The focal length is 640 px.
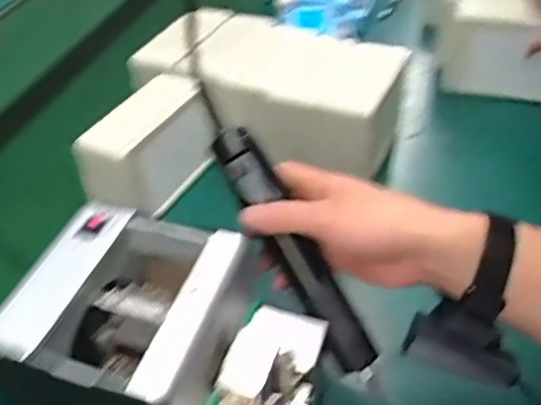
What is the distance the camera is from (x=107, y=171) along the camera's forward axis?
0.572m

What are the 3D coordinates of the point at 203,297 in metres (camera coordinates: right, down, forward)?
(-0.040, 0.057, 0.384)

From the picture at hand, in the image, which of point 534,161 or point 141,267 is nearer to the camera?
point 141,267

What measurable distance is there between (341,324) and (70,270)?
19.3 cm

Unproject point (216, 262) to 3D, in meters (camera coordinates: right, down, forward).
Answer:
(-0.034, 0.037, 0.402)

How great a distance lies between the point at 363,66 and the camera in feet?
2.250

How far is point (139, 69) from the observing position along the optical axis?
0.670m

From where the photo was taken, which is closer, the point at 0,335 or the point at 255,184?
the point at 0,335

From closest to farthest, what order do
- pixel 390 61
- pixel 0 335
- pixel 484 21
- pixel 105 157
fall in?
pixel 0 335 → pixel 105 157 → pixel 390 61 → pixel 484 21

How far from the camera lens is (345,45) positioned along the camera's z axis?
26.80 inches

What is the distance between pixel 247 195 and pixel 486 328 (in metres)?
0.189

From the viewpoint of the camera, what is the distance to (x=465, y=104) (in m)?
0.755

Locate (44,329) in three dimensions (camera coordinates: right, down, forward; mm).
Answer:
(-127, 71, 358)

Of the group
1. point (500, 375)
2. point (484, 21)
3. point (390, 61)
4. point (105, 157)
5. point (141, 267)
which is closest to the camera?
point (500, 375)

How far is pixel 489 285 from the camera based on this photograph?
0.407 metres

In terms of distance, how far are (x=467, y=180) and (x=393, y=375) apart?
299 mm

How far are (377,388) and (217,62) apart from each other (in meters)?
0.408

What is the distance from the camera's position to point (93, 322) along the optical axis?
41.7 centimetres

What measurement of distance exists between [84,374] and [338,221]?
0.184 m

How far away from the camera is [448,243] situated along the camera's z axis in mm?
412

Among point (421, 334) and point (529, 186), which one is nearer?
point (421, 334)

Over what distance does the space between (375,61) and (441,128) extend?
0.385 ft

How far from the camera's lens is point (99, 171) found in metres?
0.572
